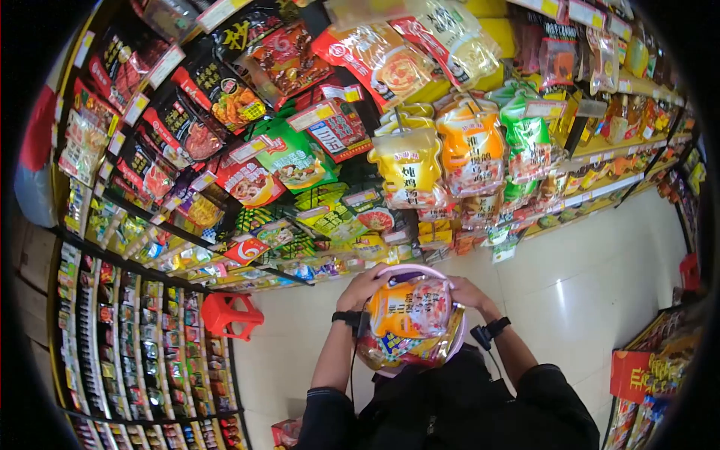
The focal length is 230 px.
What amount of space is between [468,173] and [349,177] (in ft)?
1.465

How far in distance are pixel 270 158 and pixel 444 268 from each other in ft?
4.066

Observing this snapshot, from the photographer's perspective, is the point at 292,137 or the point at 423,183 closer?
the point at 423,183

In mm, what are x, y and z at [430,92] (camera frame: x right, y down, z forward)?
(144, -298, 406)

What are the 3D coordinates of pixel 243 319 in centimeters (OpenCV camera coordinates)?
(-96.5, 69.7, 161.0)

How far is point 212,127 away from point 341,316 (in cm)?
53.9

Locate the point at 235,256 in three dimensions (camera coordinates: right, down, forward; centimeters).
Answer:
(-63.4, 11.2, 102.7)

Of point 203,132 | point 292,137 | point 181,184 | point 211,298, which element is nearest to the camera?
point 203,132

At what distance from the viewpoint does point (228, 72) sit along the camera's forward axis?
0.953ft

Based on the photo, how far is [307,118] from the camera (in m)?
0.396

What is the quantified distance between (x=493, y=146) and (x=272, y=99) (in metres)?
0.487

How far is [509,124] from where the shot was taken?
0.366 metres

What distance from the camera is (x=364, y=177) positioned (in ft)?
2.522

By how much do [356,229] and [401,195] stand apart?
449 mm

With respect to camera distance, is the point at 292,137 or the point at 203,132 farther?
the point at 292,137

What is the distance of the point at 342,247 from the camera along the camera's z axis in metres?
1.102

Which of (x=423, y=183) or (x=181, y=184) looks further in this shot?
(x=181, y=184)

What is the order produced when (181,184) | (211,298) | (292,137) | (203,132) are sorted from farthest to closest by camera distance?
1. (211,298)
2. (181,184)
3. (292,137)
4. (203,132)

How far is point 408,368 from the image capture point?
48.8 centimetres

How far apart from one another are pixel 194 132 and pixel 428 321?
2.244ft

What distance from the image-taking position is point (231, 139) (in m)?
0.463

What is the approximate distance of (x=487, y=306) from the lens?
451mm

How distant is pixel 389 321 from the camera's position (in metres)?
0.527
